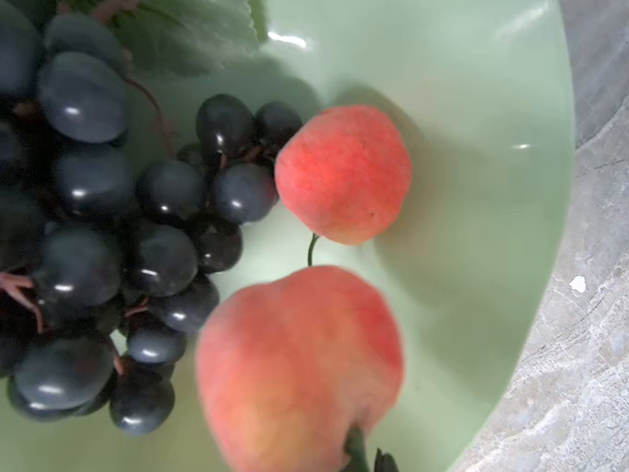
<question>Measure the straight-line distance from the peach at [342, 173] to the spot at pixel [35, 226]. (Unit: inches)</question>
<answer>Roughly 2.8 in.</answer>
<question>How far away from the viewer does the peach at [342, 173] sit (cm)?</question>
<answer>Looks like 10.4 cm.</answer>
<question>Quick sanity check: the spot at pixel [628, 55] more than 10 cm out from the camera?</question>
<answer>Yes</answer>
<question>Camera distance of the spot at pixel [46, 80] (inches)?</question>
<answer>I'd say 3.6 in.</answer>
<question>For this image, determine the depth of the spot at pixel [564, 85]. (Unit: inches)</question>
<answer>I'd estimate 3.4 in.</answer>
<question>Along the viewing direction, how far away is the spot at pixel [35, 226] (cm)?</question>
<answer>Maybe 9.1 cm.</answer>
